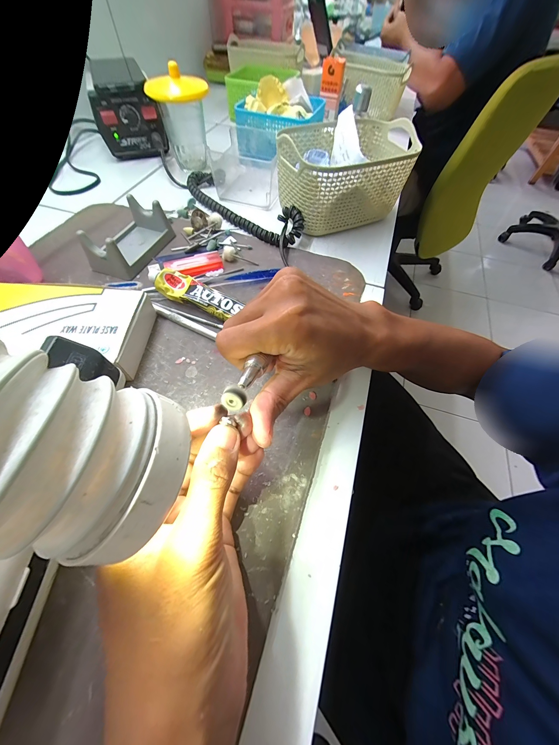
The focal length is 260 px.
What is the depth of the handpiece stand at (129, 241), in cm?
29.9
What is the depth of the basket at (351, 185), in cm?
35.0
